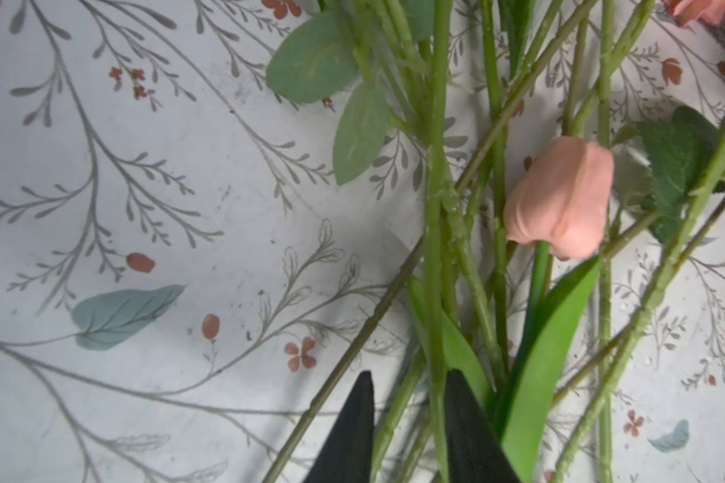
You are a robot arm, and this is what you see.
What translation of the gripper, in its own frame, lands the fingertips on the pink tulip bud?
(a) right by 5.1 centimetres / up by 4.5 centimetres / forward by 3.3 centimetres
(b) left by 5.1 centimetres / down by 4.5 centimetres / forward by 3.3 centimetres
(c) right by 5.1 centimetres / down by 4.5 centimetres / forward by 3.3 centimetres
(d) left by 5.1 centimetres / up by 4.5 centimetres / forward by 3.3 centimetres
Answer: a
